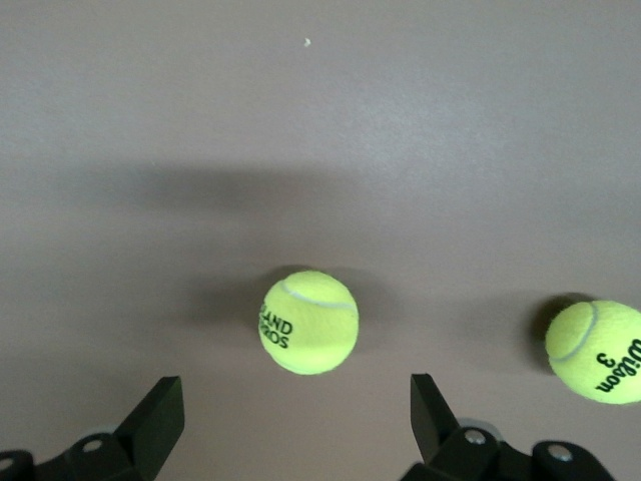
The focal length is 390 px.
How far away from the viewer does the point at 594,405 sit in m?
0.31

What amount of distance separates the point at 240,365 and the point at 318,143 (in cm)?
17.9

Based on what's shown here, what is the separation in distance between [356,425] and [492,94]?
0.881 feet

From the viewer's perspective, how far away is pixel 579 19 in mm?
250

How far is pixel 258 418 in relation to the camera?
0.31 meters

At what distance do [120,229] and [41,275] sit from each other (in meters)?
0.07

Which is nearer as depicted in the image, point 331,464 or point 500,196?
point 500,196

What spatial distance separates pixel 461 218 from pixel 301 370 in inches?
6.01

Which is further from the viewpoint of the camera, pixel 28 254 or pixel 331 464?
pixel 331 464

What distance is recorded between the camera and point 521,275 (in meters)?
0.28

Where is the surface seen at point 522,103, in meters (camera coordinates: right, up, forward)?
(0.136, 0.094, 0.261)

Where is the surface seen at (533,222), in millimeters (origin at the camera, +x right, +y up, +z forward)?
(152, 14, 278)

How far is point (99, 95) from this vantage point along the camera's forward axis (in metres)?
0.26

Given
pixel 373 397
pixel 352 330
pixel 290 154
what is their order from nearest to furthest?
pixel 352 330 → pixel 290 154 → pixel 373 397

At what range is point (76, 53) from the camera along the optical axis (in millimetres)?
258

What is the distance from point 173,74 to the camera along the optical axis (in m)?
0.26

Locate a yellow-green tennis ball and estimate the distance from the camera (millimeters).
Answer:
(308, 322), 234 millimeters

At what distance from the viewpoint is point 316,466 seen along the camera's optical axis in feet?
1.05
